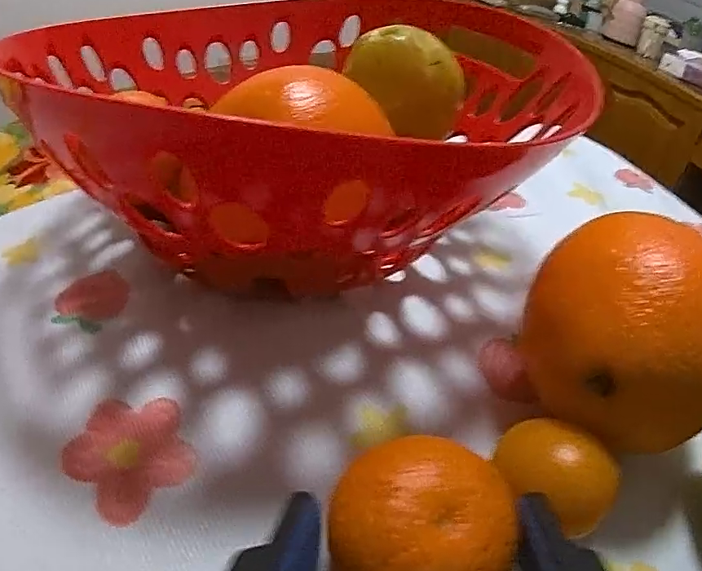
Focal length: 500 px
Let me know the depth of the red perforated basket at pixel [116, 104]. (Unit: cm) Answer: The z-distance from the camera to the red perforated basket at pixel [116, 104] is 9.3 cm.
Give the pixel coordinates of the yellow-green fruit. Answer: [405, 75]
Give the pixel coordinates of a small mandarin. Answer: [560, 475]
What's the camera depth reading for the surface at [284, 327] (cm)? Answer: Looking through the camera, the surface at [284, 327] is about 18.6 cm away.
